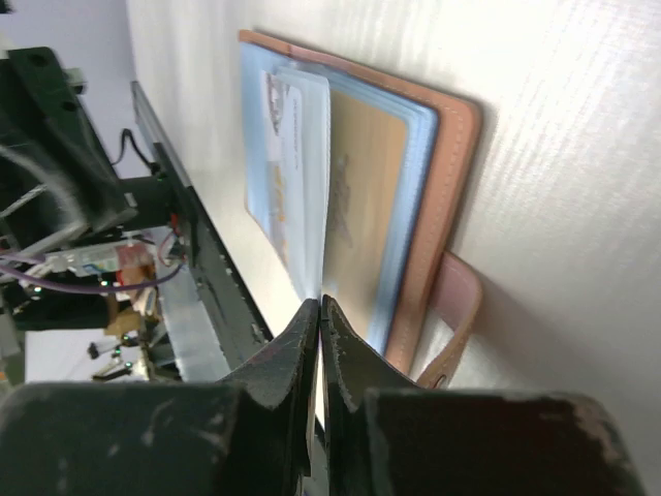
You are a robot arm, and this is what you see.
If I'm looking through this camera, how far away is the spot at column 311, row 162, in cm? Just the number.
15.5

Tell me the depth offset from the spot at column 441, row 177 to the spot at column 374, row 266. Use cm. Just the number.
3.1

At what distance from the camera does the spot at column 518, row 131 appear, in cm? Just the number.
9.2

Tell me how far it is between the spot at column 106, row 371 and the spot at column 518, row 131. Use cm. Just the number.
332.1

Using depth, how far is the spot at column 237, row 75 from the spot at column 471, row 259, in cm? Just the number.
19.5

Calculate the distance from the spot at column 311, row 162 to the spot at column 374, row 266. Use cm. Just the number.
4.6

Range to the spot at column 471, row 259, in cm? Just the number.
11.3

